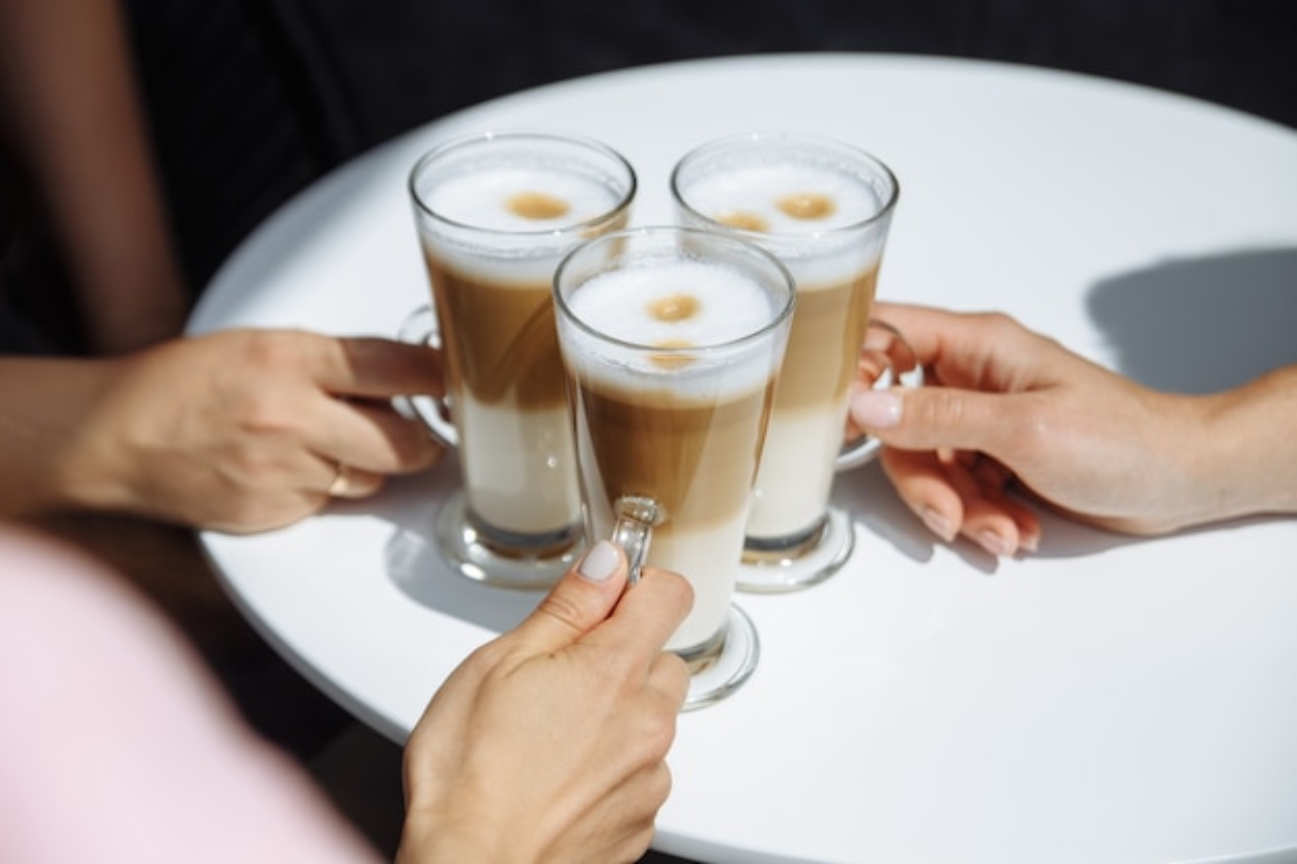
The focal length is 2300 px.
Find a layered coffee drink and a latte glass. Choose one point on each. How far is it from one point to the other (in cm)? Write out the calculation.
Layered coffee drink: at (827, 315), depth ≈ 73.6 cm
Latte glass: at (676, 415), depth ≈ 68.3 cm
Offset across the image ≈ 5.9 cm
Depth offset = 73.6 - 68.3 = 5.3 cm
Straight-line distance = sqrt(offset across the image^2 + depth offset^2) = sqrt(5.9^2 + 5.3^2) = 7.9 cm
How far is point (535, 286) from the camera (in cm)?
72.5
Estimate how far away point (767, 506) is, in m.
0.78
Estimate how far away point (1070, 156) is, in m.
0.99
